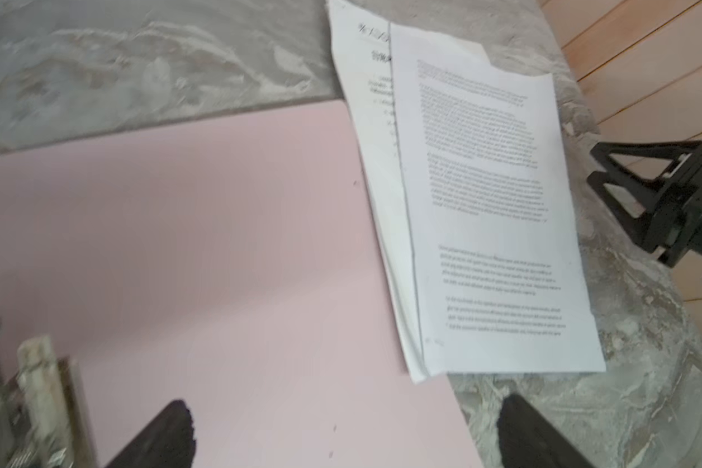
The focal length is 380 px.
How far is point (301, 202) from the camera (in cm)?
26.5
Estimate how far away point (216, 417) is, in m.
0.203
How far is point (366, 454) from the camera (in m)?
0.231
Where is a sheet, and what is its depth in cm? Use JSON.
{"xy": [506, 317], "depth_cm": 32.2}
